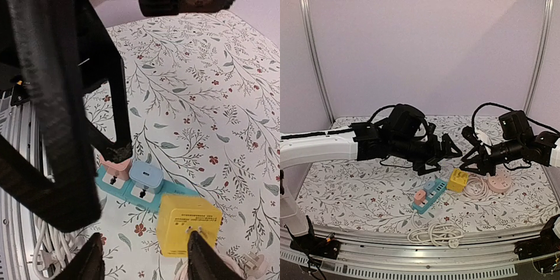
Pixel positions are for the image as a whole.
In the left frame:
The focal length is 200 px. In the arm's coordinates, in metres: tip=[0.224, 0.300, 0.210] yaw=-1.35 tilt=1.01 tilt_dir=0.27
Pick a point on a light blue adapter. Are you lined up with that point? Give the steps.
Light blue adapter: at (146, 177)
Where the gripper would land if lowered straight down: (156, 249)
Gap right in the picture ≈ -0.007 m
Gap up in the picture ≈ 0.088 m
Picture right, in the arm's axes = (cos(yaw), sin(yaw)) = (cos(-1.35), sin(-1.35)) = (0.219, -0.976)
Picture up, in the arm's axes = (-sin(yaw), cos(yaw)) = (0.976, 0.219)
Move = gap right × picture right + gap up × picture up = -0.007 × (0.219, -0.976) + 0.088 × (0.976, 0.219) = (0.084, 0.026) m
Goal = tip + move = (0.224, 0.300) + (0.084, 0.026) = (0.308, 0.326) m
Length of the move = √(0.084² + 0.026²) = 0.088 m
Lined up (within 0.02 m)? 0.088 ≥ 0.02, so no
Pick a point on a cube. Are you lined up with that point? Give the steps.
Cube: at (188, 224)
Where the gripper would land if lowered straight down: (156, 249)
Gap right in the picture ≈ 0.037 m
Gap up in the picture ≈ 0.022 m
Picture right, in the arm's axes = (cos(yaw), sin(yaw)) = (cos(-1.35), sin(-1.35)) = (0.219, -0.976)
Picture up, in the arm's axes = (-sin(yaw), cos(yaw)) = (0.976, 0.219)
Move = gap right × picture right + gap up × picture up = 0.037 × (0.219, -0.976) + 0.022 × (0.976, 0.219) = (0.030, -0.031) m
Goal = tip + move = (0.224, 0.300) + (0.030, -0.031) = (0.254, 0.269) m
Length of the move = √(0.030² + (-0.031)²) = 0.043 m
Lined up (within 0.02 m)? 0.043 ≥ 0.02, so no
